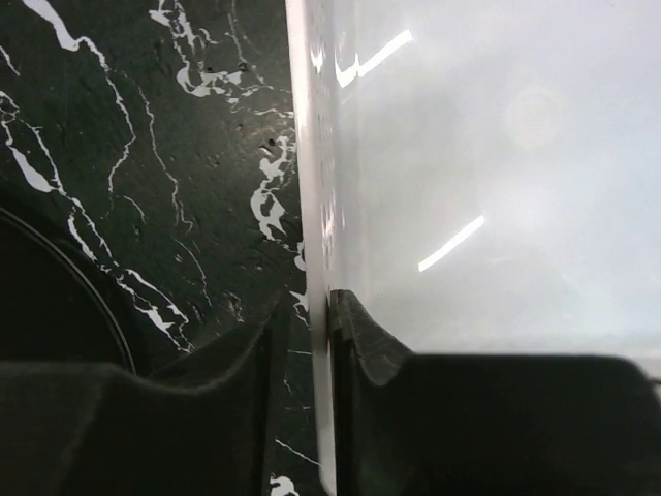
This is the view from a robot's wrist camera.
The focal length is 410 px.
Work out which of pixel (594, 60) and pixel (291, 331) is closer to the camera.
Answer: pixel (594, 60)
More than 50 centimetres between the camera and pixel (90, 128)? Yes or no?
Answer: no
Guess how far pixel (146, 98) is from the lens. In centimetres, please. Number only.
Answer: 19.7
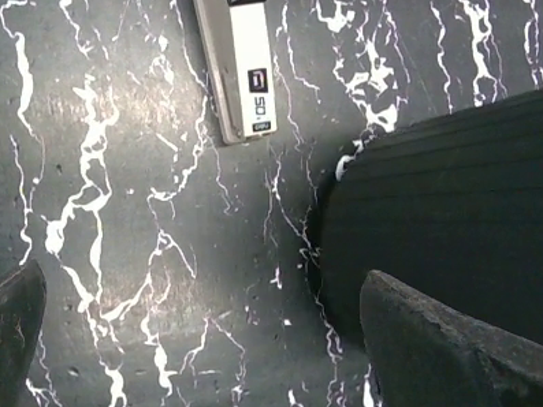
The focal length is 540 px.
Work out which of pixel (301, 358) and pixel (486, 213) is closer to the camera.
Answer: pixel (486, 213)
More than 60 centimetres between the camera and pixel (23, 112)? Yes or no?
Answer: no
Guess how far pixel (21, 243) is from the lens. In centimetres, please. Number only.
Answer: 32.3
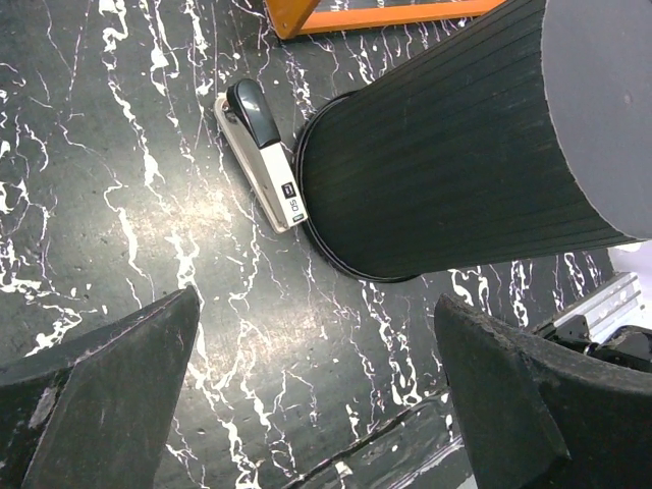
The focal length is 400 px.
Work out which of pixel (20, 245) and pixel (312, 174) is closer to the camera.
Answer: pixel (20, 245)
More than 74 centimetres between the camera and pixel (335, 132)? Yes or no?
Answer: no
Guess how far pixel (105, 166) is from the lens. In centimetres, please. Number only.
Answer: 35.4
